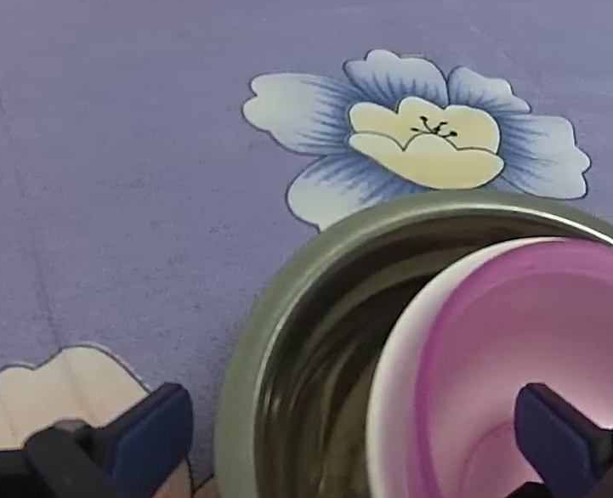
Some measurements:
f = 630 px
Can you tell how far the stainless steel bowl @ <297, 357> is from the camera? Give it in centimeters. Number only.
13.7
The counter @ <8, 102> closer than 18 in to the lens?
yes
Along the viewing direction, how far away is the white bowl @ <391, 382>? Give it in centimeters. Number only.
11.6
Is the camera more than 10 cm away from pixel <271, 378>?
yes
